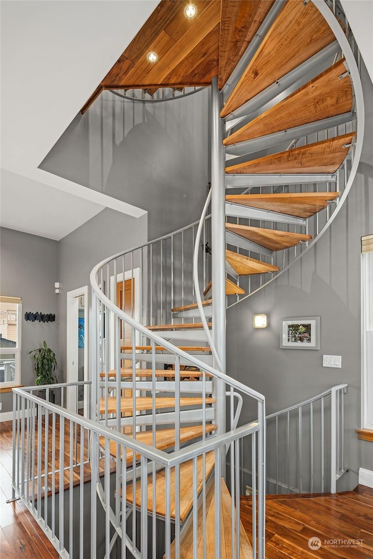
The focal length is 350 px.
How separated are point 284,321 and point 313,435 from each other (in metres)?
1.17

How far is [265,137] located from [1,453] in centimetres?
415

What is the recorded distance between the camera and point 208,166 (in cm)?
503

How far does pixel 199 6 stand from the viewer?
2584 millimetres

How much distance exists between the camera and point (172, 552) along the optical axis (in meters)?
2.14

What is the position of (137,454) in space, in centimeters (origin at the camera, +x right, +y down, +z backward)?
(-36, 128, -256)

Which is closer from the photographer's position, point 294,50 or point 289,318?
point 294,50

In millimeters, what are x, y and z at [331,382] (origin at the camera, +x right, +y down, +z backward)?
(1410, 998, -3406)

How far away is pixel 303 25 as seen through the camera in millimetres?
2057

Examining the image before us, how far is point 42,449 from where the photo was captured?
4051 mm

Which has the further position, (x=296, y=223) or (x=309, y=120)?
(x=296, y=223)

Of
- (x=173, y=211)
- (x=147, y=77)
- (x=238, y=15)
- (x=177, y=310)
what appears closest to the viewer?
(x=238, y=15)

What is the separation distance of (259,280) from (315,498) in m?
2.20

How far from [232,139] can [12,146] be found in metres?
1.82

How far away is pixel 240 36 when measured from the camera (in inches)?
91.7

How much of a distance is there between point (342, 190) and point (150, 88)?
2.13 meters

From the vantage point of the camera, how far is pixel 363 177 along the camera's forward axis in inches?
131

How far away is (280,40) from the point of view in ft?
7.00

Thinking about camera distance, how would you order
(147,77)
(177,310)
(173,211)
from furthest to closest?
(173,211) → (177,310) → (147,77)

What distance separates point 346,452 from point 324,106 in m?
2.95

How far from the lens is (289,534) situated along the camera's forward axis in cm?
225

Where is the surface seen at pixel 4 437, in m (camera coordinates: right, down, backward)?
(-2.33, 2.02, -4.50)

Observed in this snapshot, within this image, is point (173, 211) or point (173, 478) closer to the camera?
point (173, 478)
